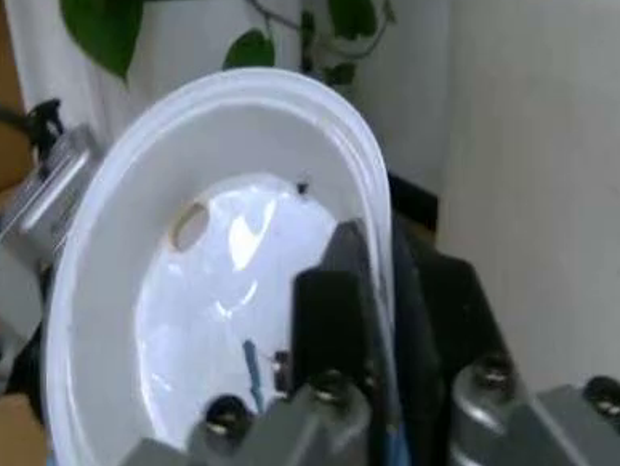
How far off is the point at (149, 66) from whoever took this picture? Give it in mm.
803
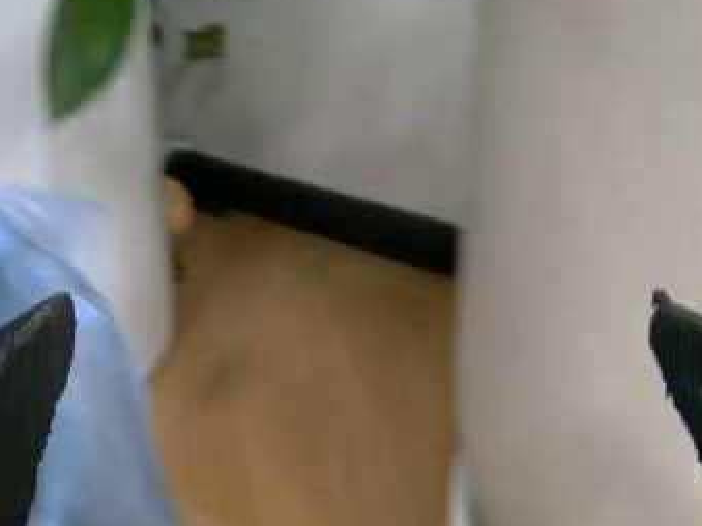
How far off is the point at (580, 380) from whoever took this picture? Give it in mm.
342
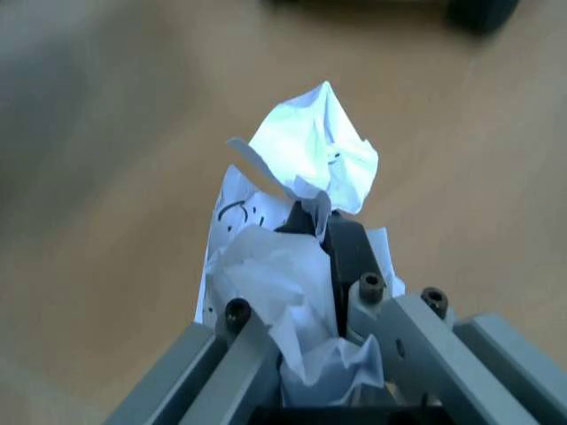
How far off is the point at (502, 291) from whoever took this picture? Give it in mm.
208
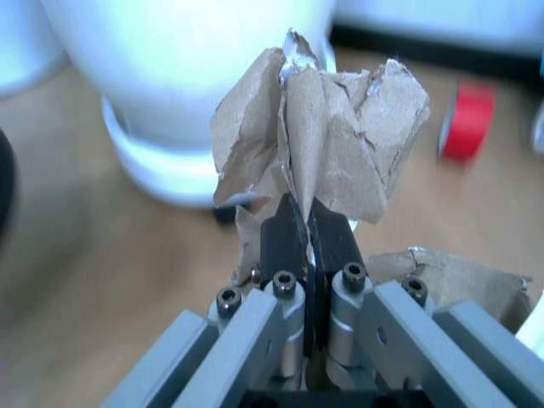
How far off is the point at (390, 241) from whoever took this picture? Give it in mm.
429
